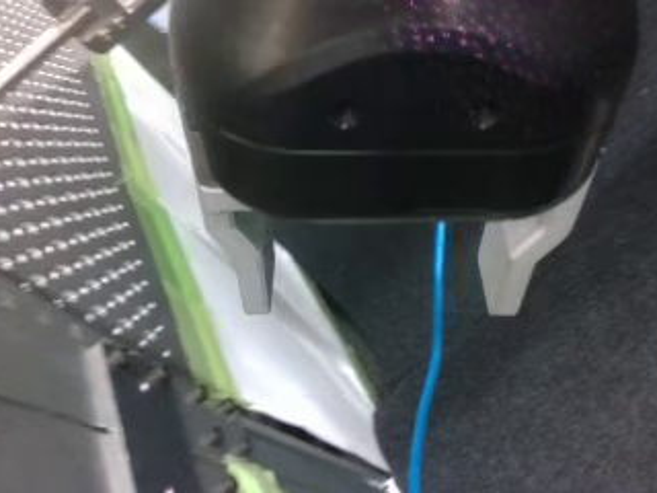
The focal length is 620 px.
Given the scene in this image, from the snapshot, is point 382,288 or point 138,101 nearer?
point 138,101

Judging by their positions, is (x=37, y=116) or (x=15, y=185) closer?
(x=15, y=185)

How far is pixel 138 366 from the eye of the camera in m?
0.326

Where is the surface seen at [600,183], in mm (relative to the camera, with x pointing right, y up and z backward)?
(313, 72, -721)

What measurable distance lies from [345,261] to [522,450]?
427mm

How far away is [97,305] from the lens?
340mm

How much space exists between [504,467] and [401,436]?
11.4 centimetres

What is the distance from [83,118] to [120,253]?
0.170 m

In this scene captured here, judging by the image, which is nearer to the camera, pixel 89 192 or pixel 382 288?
pixel 89 192

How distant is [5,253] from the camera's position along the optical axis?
0.297 m

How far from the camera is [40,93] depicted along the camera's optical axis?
0.473 m

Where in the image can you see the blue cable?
[436, 339]

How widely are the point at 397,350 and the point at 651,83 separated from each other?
0.472 m

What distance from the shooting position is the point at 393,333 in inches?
35.70

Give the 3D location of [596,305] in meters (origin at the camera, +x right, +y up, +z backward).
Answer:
(0.273, -0.060, -0.634)

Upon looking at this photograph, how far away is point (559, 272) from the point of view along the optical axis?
67.0 centimetres

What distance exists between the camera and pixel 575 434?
592 mm

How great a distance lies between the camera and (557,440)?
59.7cm
